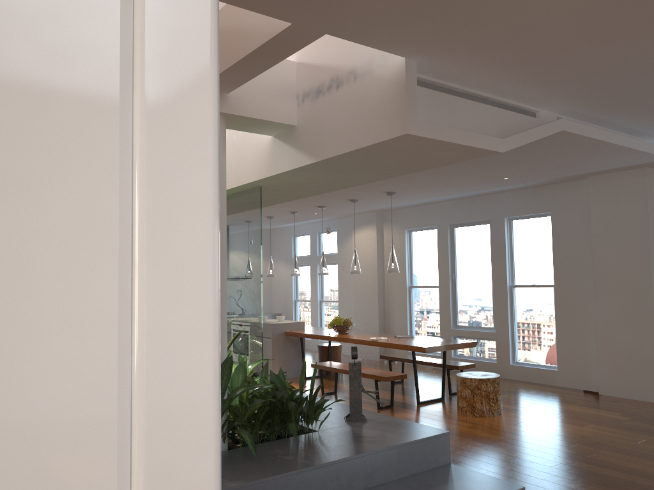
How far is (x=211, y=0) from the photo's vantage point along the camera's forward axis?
7.9 inches

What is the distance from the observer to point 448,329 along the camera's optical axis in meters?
9.09

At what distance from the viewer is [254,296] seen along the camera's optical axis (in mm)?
4855

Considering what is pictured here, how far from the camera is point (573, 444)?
16.0 feet

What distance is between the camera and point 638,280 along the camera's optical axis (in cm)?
661

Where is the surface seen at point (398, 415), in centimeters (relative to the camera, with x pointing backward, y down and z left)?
(-607, 182, -76)

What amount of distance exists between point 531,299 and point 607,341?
1.27m

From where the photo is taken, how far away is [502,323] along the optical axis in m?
8.25

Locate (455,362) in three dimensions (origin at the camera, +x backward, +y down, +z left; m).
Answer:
(-7.25, 1.50, -1.65)

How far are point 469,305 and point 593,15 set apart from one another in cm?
651

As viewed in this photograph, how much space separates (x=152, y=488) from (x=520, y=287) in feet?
27.7

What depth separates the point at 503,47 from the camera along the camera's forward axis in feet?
10.2

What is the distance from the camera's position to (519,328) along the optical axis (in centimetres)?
812

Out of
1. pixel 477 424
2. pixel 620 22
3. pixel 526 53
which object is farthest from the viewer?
pixel 477 424

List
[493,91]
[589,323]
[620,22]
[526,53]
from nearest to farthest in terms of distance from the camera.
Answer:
[620,22]
[526,53]
[493,91]
[589,323]

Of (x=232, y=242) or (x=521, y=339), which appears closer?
(x=232, y=242)

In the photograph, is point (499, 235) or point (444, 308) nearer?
point (499, 235)

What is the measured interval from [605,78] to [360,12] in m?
1.87

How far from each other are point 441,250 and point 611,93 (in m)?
5.44

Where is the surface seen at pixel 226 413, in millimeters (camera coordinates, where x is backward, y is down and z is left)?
(-3720, 1110, 661)

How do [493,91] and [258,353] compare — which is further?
[258,353]

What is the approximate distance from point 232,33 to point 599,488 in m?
3.80

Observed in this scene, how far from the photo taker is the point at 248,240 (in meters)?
4.96
